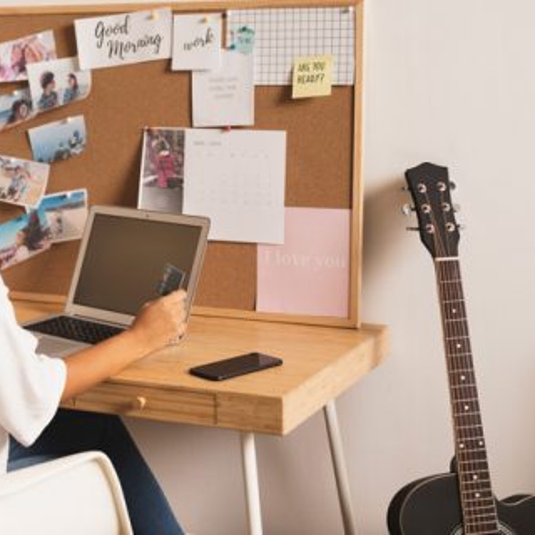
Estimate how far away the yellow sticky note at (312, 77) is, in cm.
213.7
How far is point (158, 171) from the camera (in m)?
2.31
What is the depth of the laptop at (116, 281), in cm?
215.6
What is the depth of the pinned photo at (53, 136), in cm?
240.6
